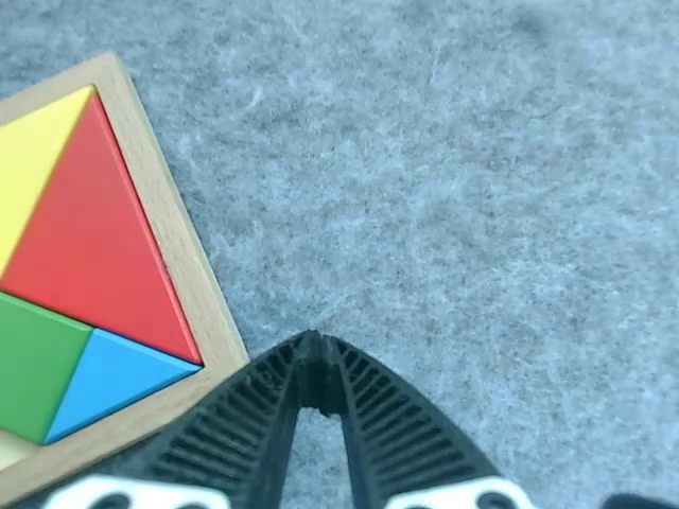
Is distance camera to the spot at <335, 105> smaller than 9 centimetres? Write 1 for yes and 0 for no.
0
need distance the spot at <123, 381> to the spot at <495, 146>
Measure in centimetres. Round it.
13 centimetres
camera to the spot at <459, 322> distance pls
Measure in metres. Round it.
0.14 metres
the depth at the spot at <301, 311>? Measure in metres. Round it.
0.14 metres
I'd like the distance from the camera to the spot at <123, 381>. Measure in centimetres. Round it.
13 centimetres
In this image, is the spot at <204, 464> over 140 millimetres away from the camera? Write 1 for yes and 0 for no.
0
